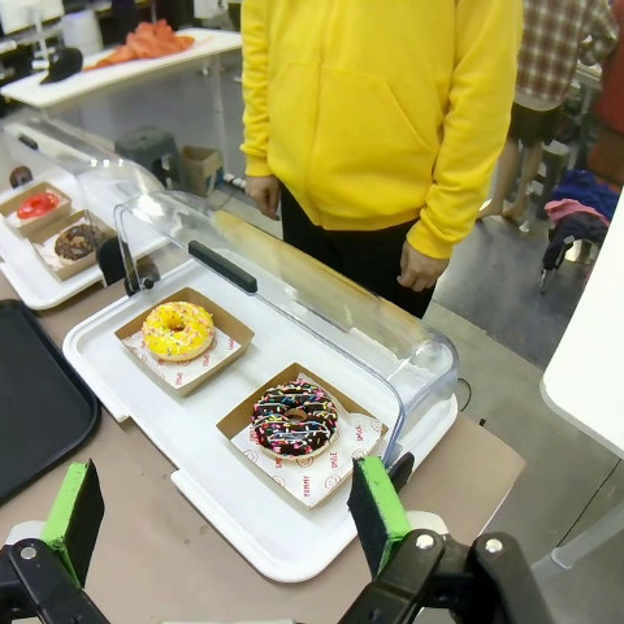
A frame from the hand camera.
the chocolate donut at x=294, y=416 how wide
Answer in a sentence.
=> The width across the chocolate donut at x=294, y=416 works out to 0.090 meters.
